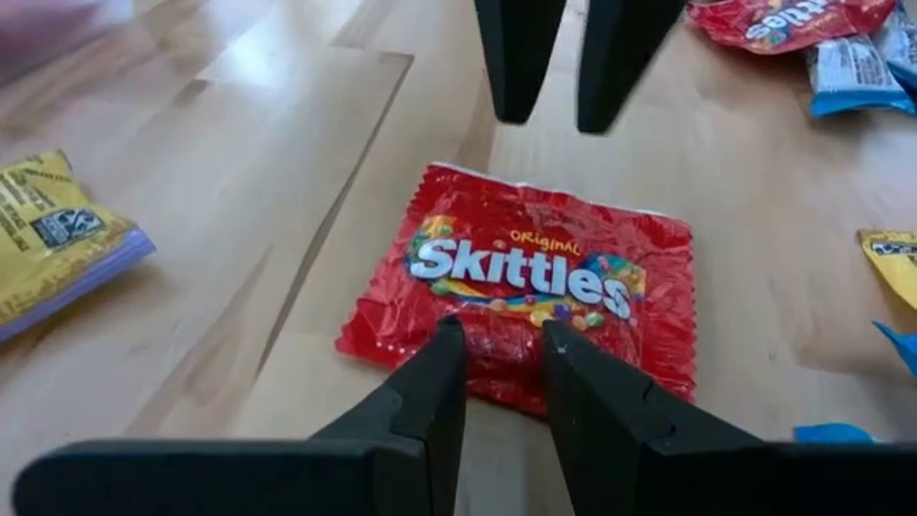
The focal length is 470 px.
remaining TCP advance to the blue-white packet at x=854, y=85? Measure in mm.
105 mm.
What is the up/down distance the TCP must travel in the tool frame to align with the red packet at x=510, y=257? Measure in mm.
14 mm up.
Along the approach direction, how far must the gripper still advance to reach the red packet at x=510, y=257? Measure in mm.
About 22 mm, forward only.
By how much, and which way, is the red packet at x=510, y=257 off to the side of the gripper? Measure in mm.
Roughly 3 mm right for the red packet at x=510, y=257.
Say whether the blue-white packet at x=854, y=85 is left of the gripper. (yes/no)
No
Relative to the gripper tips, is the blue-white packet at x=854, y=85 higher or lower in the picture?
In the picture, the blue-white packet at x=854, y=85 appears higher than the gripper tips.
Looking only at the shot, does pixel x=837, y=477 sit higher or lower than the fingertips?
Pixel x=837, y=477 is lower in the shot.
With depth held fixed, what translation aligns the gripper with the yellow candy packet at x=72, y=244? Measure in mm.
Needs 107 mm left and 21 mm up to point at the yellow candy packet at x=72, y=244.
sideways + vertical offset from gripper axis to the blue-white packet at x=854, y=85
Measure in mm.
To center the blue-white packet at x=854, y=85 on the tool axis, the gripper moves 149 mm right and 59 mm up.
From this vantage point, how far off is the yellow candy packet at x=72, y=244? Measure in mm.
Roughly 114 mm.
